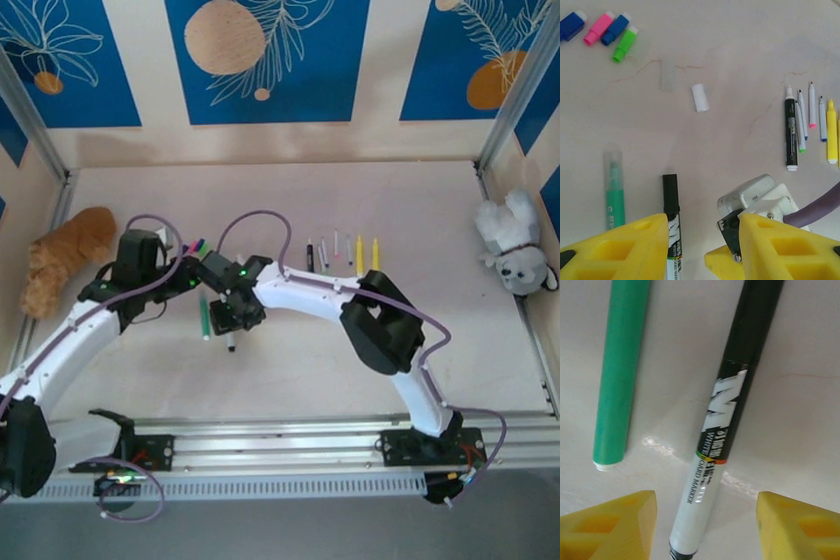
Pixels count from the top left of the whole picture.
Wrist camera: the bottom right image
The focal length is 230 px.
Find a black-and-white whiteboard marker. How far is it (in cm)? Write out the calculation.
Pixel: (713, 449)
Edge pixels: (706, 412), (739, 423)
Size in pixels = √((739 - 706)² + (423 - 412)²) = 35 px
Real size ≈ 1.5 cm
Distance = focal length · real size / size in pixels = 230 · 1.5 / 35 = 9.9 cm
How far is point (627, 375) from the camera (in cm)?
10.7
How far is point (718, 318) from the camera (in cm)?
9.9
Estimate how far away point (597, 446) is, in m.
0.113
